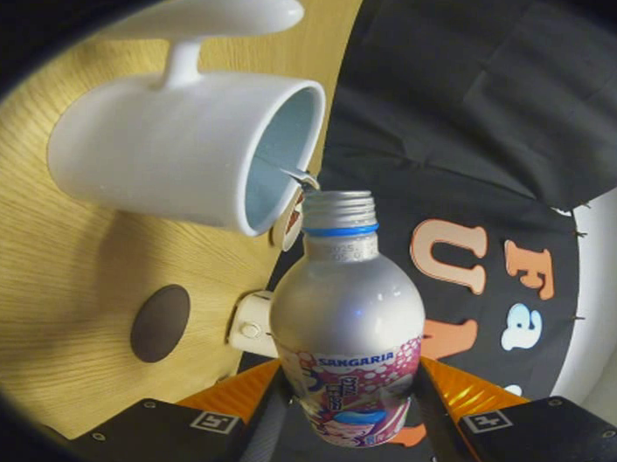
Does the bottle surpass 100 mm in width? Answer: No.
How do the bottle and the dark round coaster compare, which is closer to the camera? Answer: The bottle.
